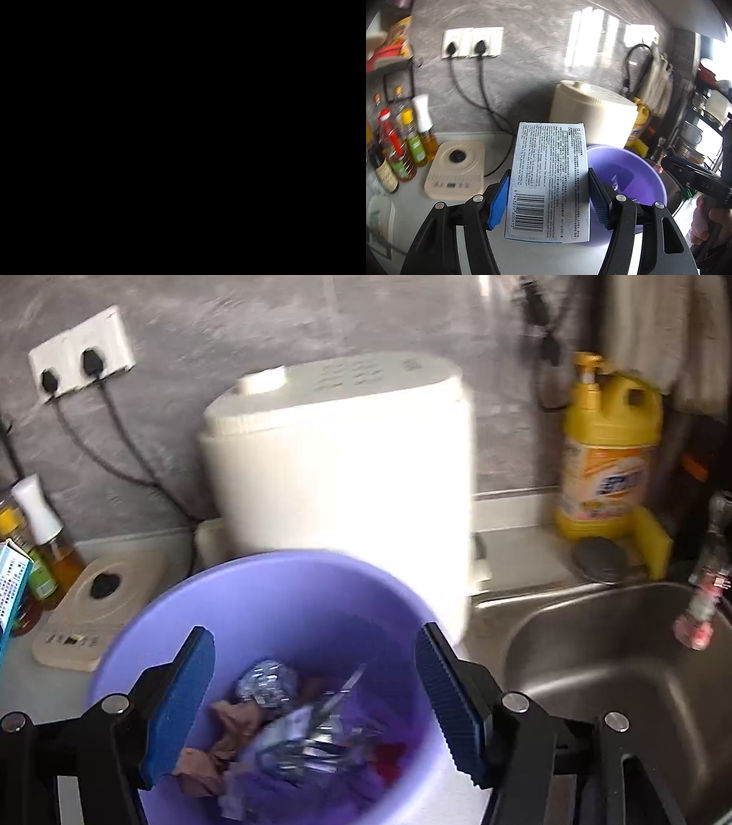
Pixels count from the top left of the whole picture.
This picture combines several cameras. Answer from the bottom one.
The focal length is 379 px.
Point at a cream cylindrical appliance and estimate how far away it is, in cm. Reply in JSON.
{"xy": [345, 466], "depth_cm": 21.9}
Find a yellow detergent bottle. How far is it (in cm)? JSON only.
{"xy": [609, 454], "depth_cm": 33.5}
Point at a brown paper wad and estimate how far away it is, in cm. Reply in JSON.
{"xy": [240, 724], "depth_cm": 24.9}
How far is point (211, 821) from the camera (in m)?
0.189
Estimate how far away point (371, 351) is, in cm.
38.9
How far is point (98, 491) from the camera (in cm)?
52.2
